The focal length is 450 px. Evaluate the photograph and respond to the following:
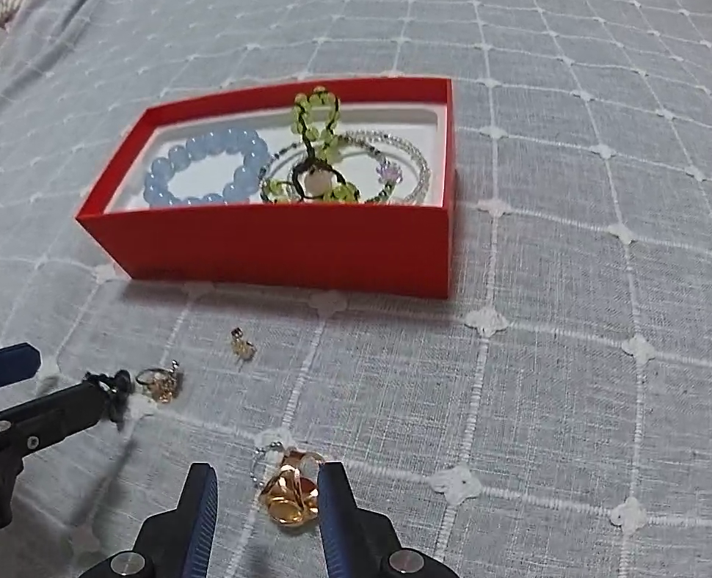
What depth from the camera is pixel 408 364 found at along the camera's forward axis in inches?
7.24

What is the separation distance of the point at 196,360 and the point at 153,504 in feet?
0.232

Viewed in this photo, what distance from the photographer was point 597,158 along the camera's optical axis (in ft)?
0.807

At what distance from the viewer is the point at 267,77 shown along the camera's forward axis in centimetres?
35.5

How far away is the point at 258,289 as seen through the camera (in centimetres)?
22.1

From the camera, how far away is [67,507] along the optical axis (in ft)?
0.516

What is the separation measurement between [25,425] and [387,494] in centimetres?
13.5

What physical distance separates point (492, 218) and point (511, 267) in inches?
1.26

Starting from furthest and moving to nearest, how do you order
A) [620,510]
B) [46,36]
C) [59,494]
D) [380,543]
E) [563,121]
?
1. [46,36]
2. [563,121]
3. [59,494]
4. [620,510]
5. [380,543]

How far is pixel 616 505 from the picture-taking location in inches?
5.28

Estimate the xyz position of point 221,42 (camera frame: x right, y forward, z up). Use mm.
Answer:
(-134, 438, 285)

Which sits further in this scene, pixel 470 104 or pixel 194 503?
pixel 470 104

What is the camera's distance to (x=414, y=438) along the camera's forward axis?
0.164 m

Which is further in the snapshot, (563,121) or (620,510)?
(563,121)

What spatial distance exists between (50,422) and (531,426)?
18.2 cm

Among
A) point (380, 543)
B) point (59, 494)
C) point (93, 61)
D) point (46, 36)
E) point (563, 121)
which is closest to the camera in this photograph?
point (380, 543)

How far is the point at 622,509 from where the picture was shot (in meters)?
0.133

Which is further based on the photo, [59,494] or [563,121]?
[563,121]

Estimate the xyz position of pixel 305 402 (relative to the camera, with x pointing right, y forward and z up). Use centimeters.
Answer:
(-2.0, 18.1, -4.7)

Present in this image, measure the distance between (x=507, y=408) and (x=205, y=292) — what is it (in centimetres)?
15.7

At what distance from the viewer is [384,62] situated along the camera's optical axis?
1.121 ft

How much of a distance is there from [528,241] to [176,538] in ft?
0.652

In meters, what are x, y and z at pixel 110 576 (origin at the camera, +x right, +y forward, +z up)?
(-0.041, 0.058, -0.049)
